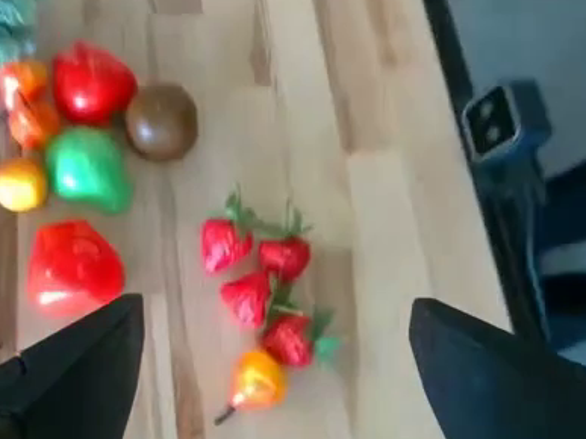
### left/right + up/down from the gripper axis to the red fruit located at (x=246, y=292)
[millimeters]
Move the gripper 3 millimeters to the left and 69 millimeters down.

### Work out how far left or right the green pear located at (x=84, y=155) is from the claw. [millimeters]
It's 101 millimeters to the left.

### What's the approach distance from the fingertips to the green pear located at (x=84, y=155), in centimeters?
Close to 20.1 centimeters.

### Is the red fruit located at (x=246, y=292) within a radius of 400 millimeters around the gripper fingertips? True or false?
True.

